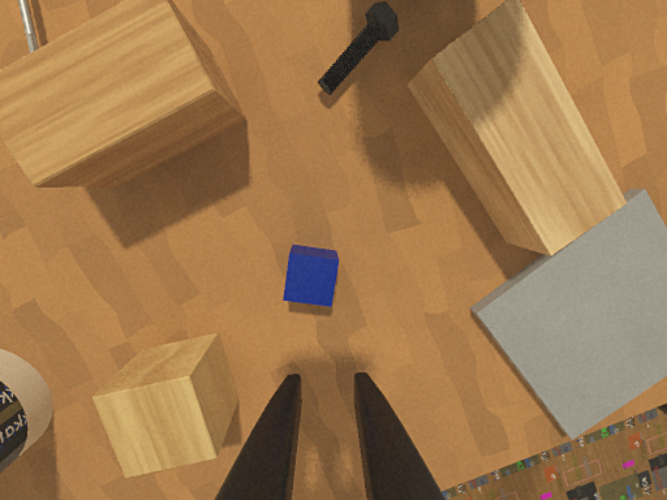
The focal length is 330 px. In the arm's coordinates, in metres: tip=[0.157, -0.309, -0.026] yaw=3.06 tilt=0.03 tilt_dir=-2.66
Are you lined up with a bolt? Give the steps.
Bolt: at (365, 41)
Where the gripper would land: (325, 354)
Offset right in the picture ≈ 0.018 m
Offset up in the picture ≈ 0.144 m
Picture right, in the arm's axes = (cos(yaw), sin(yaw)) = (cos(3.06), sin(3.06)) = (-0.997, 0.082)
Picture up, in the arm's axes = (-sin(yaw), cos(yaw)) = (-0.082, -0.997)
Move = offset right * picture right + offset up * picture up = 0.018 * (-0.997, 0.082) + 0.144 * (-0.082, -0.997) = (-0.030, -0.142) m
Target = tip + move = (0.157, -0.309) + (-0.030, -0.142) = (0.127, -0.451) m
Length of the move = sqrt((-0.030)^2 + (-0.142)^2) = 0.145 m
Lined up (within 0.02 m)? 0.145 >= 0.02, so no
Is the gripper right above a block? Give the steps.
Block: at (310, 275)
Where the gripper would land: (325, 354)
Offset right in the picture ≈ -0.006 m
Offset up in the picture ≈ 0.049 m
Picture right, in the arm's axes = (cos(yaw), sin(yaw)) = (cos(3.06), sin(3.06)) = (-0.997, 0.082)
Picture up, in the arm's axes = (-sin(yaw), cos(yaw)) = (-0.082, -0.997)
Move = offset right * picture right + offset up * picture up = -0.006 * (-0.997, 0.082) + 0.049 * (-0.082, -0.997) = (0.002, -0.049) m
Target = tip + move = (0.157, -0.309) + (0.002, -0.049) = (0.159, -0.358) m
Length of the move = sqrt(0.002^2 + (-0.049)^2) = 0.049 m
Lined up (within 0.02 m)? 0.049 >= 0.02, so no
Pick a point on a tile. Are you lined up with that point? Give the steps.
Tile: at (589, 317)
Where the gripper would land: (325, 354)
Offset right in the picture ≈ 0.134 m
Offset up in the picture ≈ 0.020 m
Picture right, in the arm's axes = (cos(yaw), sin(yaw)) = (cos(3.06), sin(3.06)) = (-0.997, 0.082)
Picture up, in the arm's axes = (-sin(yaw), cos(yaw)) = (-0.082, -0.997)
Move = offset right * picture right + offset up * picture up = 0.134 * (-0.997, 0.082) + 0.020 * (-0.082, -0.997) = (-0.135, -0.009) m
Target = tip + move = (0.157, -0.309) + (-0.135, -0.009) = (0.022, -0.318) m
Length of the move = sqrt((-0.135)^2 + (-0.009)^2) = 0.135 m
Lined up (within 0.02 m)? 0.135 >= 0.02, so no
